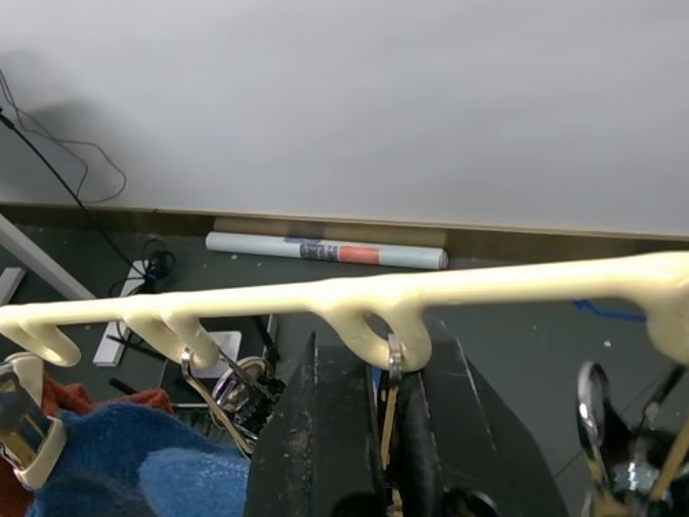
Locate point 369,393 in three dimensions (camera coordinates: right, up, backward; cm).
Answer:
(0.3, -1.8, -7.0)

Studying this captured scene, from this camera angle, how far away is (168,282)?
1358 mm

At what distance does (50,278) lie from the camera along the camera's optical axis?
114.8 centimetres

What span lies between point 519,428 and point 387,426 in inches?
0.69

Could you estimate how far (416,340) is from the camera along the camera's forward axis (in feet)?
0.242

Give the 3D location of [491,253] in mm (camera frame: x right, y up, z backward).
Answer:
(327, 9, -1204)

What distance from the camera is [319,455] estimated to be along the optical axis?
0.062m

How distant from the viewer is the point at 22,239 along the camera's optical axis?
1.074m

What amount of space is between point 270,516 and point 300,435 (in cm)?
1.0

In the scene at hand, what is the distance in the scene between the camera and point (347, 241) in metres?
1.293

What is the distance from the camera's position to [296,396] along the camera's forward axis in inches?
2.79

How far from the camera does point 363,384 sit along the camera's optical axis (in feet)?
0.234

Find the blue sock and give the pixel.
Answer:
[121, 486]

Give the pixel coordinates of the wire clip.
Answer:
(388, 426)

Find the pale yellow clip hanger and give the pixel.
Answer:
(546, 281)

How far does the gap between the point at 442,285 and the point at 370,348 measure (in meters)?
0.014
